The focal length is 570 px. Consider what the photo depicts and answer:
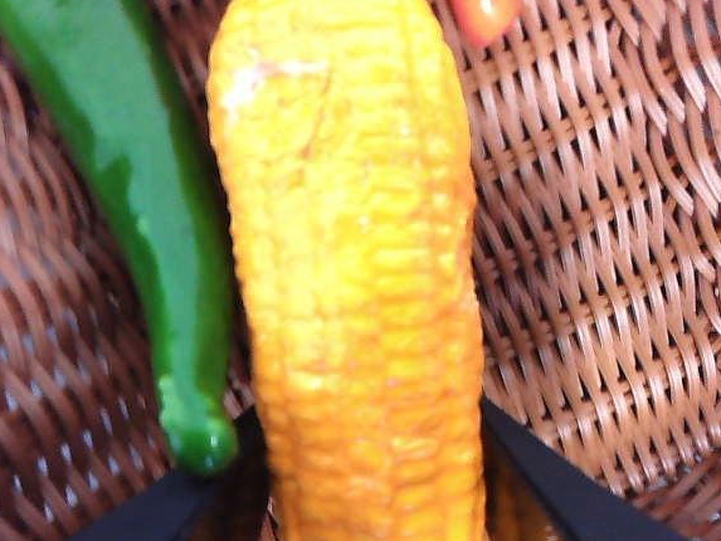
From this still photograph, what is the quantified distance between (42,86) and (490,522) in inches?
4.78

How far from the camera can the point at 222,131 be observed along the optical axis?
0.301 ft

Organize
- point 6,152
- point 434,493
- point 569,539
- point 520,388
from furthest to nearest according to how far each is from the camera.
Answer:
point 520,388
point 6,152
point 434,493
point 569,539

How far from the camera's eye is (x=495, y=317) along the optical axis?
0.140 metres

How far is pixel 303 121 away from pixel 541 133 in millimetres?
74

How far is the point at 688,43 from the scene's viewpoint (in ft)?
0.412

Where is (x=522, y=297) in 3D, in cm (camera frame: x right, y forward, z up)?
(4.0, 13.9, -0.7)

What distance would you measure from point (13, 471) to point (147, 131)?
0.219 feet

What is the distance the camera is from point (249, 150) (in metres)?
0.090

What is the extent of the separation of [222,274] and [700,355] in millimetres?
117

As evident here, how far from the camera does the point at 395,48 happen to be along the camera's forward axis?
88 mm

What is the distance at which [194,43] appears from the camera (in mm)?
130

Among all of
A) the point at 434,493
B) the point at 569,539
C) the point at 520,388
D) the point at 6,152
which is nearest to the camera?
the point at 569,539

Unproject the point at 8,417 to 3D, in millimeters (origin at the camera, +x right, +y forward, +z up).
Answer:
(-61, 102, -26)

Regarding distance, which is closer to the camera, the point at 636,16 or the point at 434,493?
the point at 434,493

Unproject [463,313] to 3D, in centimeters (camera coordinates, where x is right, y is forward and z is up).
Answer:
(1.7, 9.4, -0.7)

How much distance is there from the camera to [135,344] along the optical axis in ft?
0.427

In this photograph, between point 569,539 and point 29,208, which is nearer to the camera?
point 569,539

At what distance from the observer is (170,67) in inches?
4.85

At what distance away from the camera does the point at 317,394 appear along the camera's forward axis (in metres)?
0.092

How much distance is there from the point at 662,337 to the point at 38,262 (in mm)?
142

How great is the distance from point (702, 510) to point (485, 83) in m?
0.114

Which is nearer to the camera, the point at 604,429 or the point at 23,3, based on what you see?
the point at 23,3
